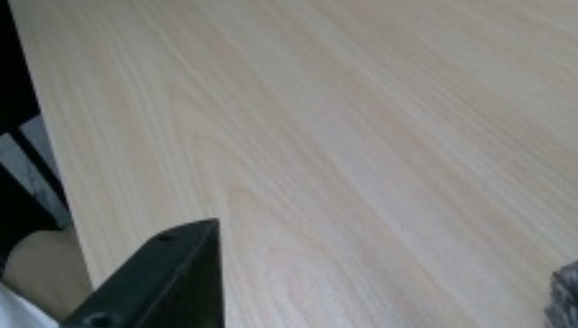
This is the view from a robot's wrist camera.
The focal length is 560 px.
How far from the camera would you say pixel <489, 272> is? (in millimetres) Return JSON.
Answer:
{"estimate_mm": 153}
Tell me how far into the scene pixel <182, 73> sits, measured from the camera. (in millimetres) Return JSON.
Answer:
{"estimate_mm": 286}
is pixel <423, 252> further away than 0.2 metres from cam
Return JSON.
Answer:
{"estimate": false}
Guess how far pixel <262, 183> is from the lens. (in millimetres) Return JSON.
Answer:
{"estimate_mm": 217}
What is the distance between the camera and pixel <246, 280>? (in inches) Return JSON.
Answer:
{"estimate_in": 7.6}
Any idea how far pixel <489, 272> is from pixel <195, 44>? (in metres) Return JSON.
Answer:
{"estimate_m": 0.198}
